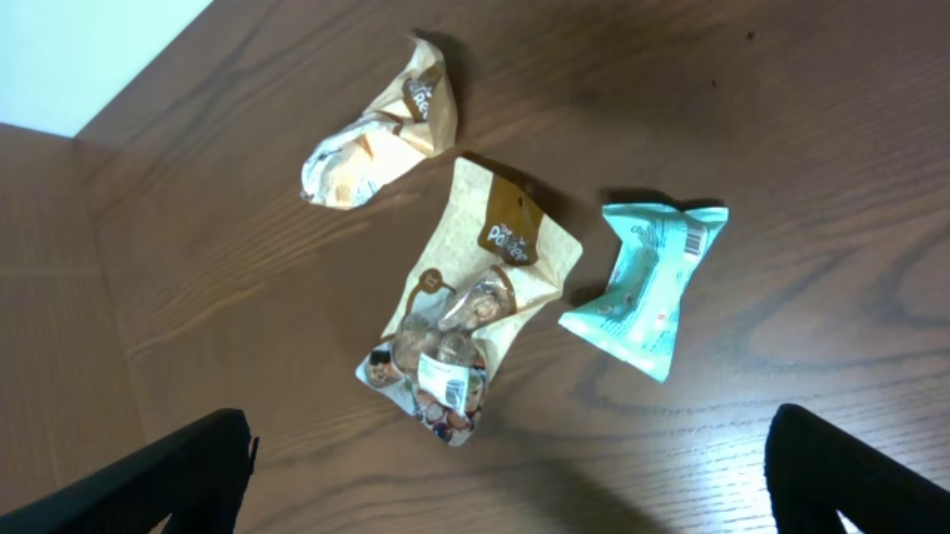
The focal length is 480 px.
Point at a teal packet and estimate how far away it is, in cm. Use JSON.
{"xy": [628, 321], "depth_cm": 32.9}
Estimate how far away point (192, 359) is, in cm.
59.3
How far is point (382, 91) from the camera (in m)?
0.470
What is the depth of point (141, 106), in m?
0.635
